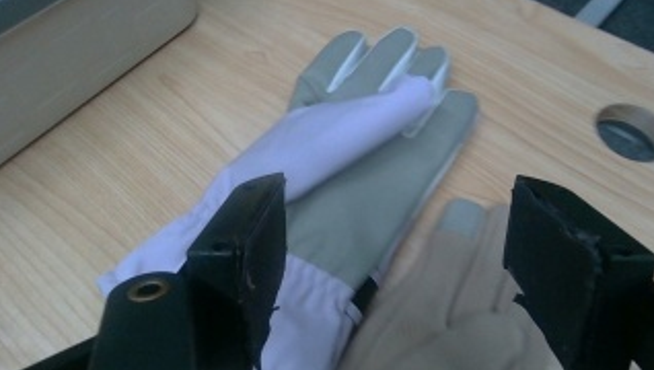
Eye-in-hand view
Query: nearer the camera? pixel 650,329 or pixel 151,103
Answer in a sentence.
Result: In this photo, of pixel 650,329 and pixel 151,103, the one closer to the camera is pixel 650,329.
Query: So how far away from us is pixel 132,72 in this picture? Answer in a sentence.
Result: Pixel 132,72 sits 32.4 centimetres from the camera.
Query: Find the difference in distance from the camera, pixel 155,56 versus pixel 3,122. Answer in a sentence.
Result: From the viewpoint, pixel 155,56 is farther than pixel 3,122 by approximately 6.5 centimetres.
Query: What's the length of the vector from pixel 221,338 to pixel 558,13? Answer in a sentence.
Result: The distance from pixel 221,338 to pixel 558,13 is 37.9 centimetres.
Query: Camera distance of pixel 221,338? Answer in a sentence.
Result: The camera sees pixel 221,338 at a depth of 7.3 centimetres.
Query: What distance is there between pixel 132,72 and pixel 650,329? Answer in a sentence.
Result: From pixel 132,72 to pixel 650,329 it is 33.5 centimetres.
Query: i need the depth for pixel 558,13
Answer in a sentence.
Result: The distance between the lens and pixel 558,13 is 34.8 centimetres.
Query: Find the real distance, not the image one, between pixel 155,56 and pixel 151,103. Answer in a sentence.
Result: Going straight from pixel 155,56 to pixel 151,103 covers 4.6 centimetres.
